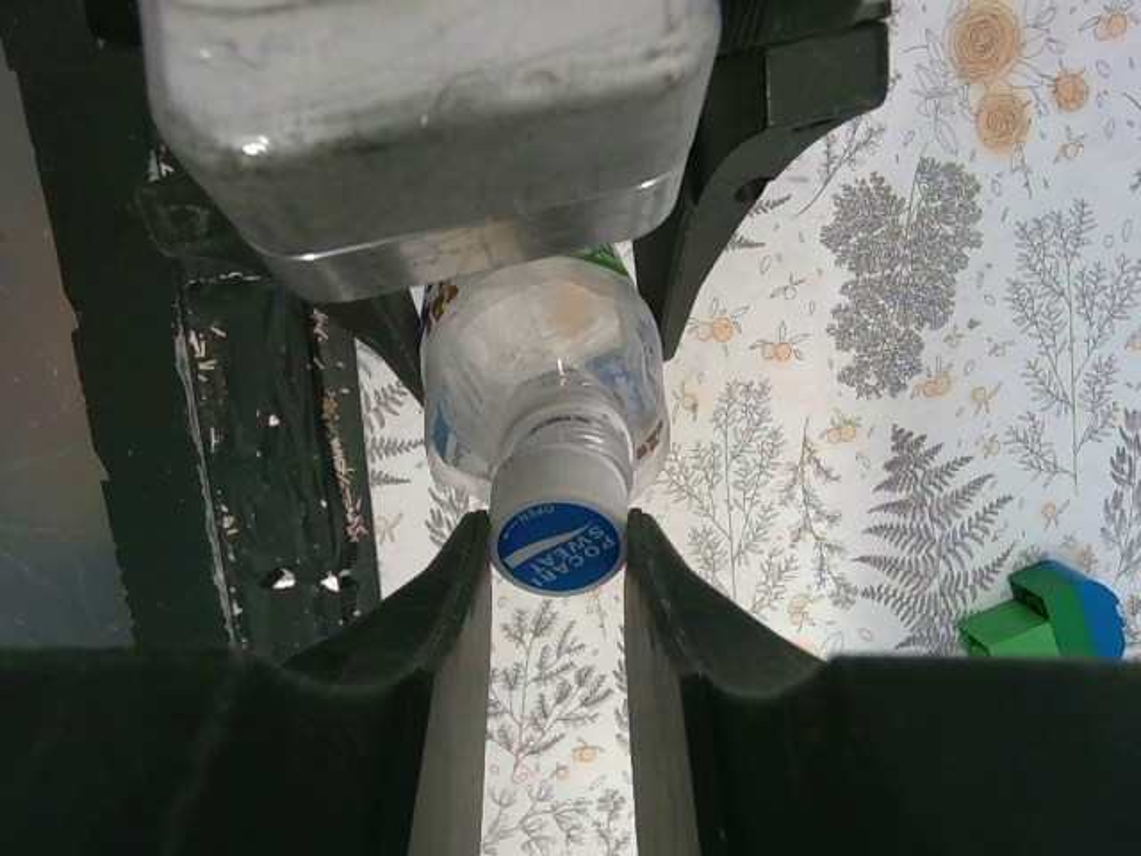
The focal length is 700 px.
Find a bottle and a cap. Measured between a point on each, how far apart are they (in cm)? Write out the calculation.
Bottle: at (541, 352), depth ≈ 16.4 cm
Cap: at (560, 494), depth ≈ 13.4 cm
Offset across the image ≈ 3.1 cm
Depth offset = 16.4 − 13.4 = 3.0 cm
Distance = √(offset across the image² + depth offset²) = √(3.1² + 3.0²) = 4.3 cm
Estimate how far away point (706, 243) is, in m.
0.167
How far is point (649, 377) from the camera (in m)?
0.178
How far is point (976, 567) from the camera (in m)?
0.421
